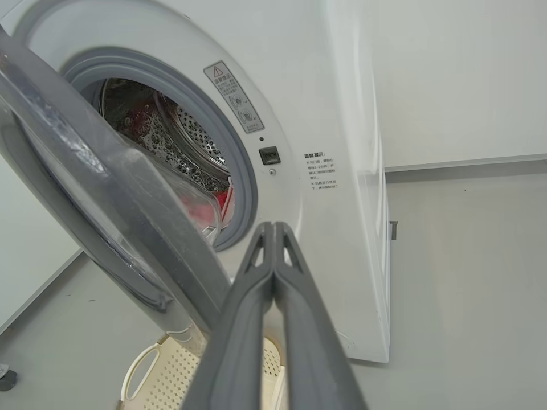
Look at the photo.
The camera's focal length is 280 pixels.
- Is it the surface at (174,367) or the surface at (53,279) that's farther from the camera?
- the surface at (53,279)
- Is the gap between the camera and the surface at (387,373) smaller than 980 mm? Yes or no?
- yes
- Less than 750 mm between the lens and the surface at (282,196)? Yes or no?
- yes
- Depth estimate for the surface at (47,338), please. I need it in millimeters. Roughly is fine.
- 801 mm
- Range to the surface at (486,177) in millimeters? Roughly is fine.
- 813 mm
